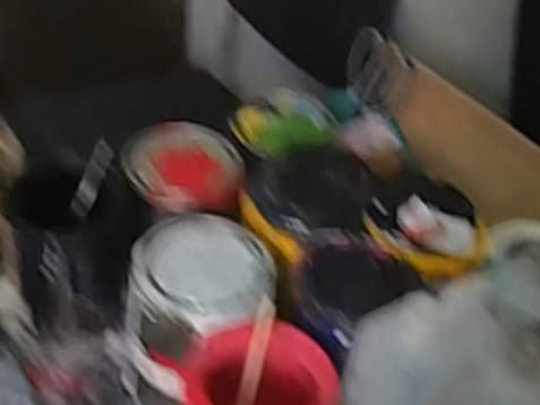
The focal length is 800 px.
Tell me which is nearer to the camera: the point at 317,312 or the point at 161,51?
the point at 317,312

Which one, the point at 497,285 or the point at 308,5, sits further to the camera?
the point at 308,5

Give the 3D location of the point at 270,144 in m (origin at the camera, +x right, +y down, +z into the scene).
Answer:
(0.000, -0.056, 0.763)

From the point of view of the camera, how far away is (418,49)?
93.8 centimetres

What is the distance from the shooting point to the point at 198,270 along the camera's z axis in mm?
619

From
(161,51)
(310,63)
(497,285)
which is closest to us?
(497,285)

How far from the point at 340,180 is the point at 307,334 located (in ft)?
0.513

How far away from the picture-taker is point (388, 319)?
0.532m

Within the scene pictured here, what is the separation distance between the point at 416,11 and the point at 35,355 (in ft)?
1.877

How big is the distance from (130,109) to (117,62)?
0.251 ft

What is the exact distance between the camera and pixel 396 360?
0.529 metres

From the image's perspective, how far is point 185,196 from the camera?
70.2 cm

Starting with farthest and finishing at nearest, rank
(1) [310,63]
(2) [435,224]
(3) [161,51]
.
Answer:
(3) [161,51]
(1) [310,63]
(2) [435,224]

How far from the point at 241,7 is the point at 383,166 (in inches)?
16.32

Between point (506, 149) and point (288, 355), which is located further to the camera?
point (506, 149)

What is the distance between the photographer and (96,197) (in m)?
0.716

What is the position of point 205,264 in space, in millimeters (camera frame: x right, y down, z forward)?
(-50, 48, 624)

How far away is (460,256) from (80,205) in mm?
334

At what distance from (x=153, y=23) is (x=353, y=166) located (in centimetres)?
65.9

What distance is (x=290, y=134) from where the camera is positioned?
2.503 ft

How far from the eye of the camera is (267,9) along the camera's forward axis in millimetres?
1102

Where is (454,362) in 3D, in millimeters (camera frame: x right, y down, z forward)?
(120, 104, 517)

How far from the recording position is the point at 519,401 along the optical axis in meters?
0.509
